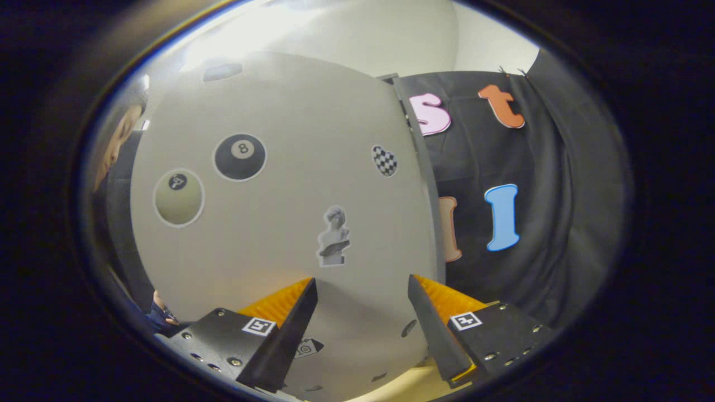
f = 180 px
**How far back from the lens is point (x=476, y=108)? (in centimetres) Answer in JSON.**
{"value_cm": 51.1}

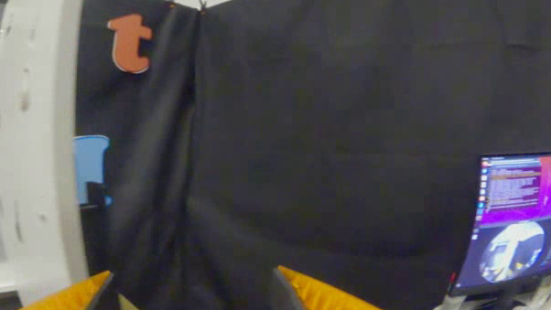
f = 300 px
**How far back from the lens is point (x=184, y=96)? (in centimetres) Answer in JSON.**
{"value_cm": 103.3}

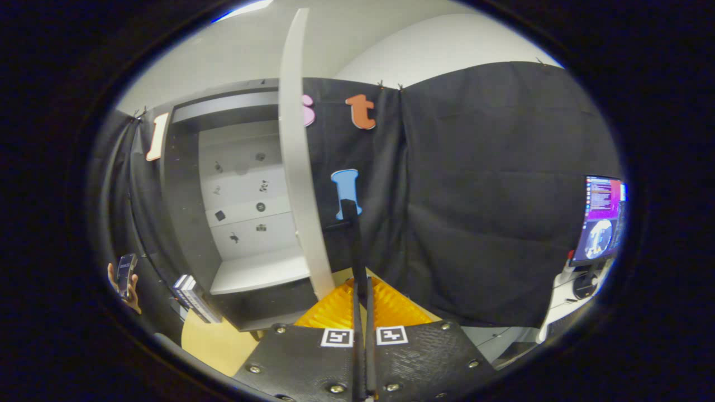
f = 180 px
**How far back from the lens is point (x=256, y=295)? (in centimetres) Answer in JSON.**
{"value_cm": 57.2}

